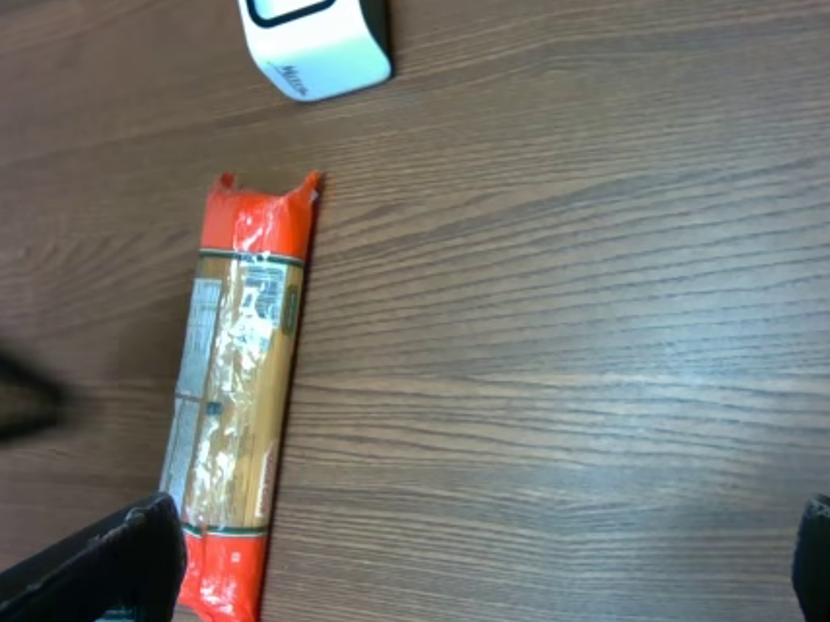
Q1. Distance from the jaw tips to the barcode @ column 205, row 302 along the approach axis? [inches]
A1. 12.5

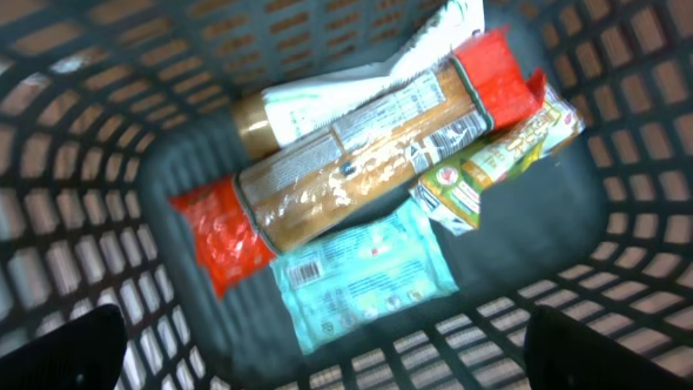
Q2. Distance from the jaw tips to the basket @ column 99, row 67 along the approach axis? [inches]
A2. 5.0

